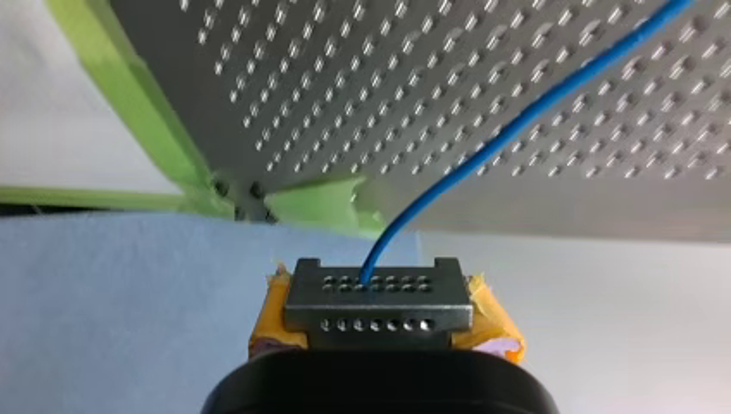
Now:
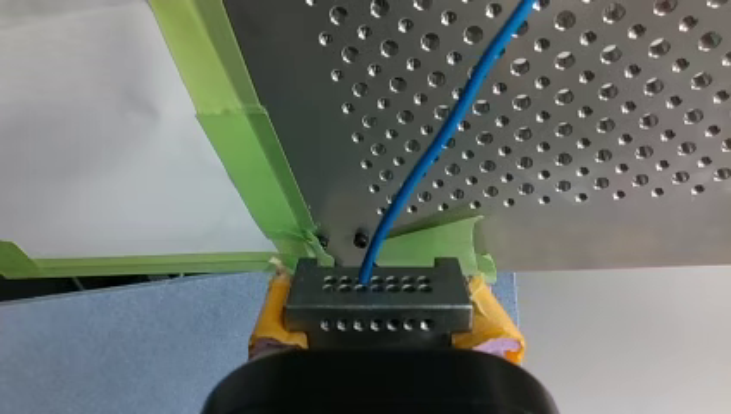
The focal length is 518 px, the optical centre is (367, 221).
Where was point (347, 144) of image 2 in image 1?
[226, 102]
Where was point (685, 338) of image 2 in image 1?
[596, 300]
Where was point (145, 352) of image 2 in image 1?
[73, 281]
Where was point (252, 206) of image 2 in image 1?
[151, 153]
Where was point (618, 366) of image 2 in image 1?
[535, 320]
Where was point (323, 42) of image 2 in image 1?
[184, 1]
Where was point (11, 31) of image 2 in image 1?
out of view
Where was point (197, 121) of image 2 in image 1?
[82, 69]
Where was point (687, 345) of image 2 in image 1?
[597, 307]
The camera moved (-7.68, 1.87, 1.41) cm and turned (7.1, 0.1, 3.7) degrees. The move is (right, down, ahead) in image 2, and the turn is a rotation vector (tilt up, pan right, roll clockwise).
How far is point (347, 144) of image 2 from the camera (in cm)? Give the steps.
Same point in image 1: (226, 102)
Lens distortion: small
Corrected for the turn = (226, 102) rotated by (-7.1, -0.1, -3.7) degrees = (223, 177)
Shift in x = 223 − 347 = -124 px
Pixels from centre = 223 − 367 = -144 px
Depth = (focal length × move right − pixels from centre × move ahead) / shift = (518 × (-7.68) − (-144) × 1.41) / (-124) = (-3978.24 − (-203.04)) / (-124) = -3775.2 / (-124) = 30.4 cm
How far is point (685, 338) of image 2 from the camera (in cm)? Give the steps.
Same point in image 1: (596, 300)
Lens distortion: small
Corrected for the turn = (596, 300) rotated by (-7.1, -0.1, -3.7) degrees = (608, 352)
Shift in x = 608 − 685 = -77 px
Pixels from centre = 608 − 367 = 241 px
Depth = (focal length × move right − pixels from centre × move ahead) / shift = (518 × (-7.68) − 241 × 1.41) / (-77) = (-3978.24 − 339.81) / (-77) = -4318.05 / (-77) = 56.1 cm
